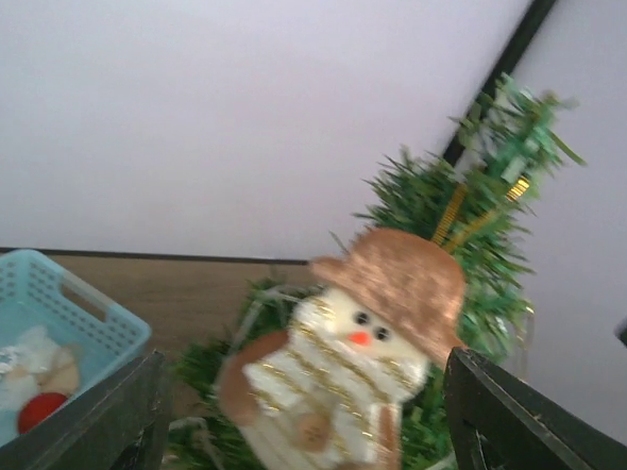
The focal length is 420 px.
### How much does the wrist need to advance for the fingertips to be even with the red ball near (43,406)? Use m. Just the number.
0.228

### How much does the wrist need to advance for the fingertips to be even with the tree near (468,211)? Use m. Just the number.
0.072

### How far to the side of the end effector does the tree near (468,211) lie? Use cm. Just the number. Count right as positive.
+6.0

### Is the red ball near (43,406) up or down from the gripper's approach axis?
down

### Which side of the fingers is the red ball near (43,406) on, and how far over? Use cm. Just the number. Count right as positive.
-26.7

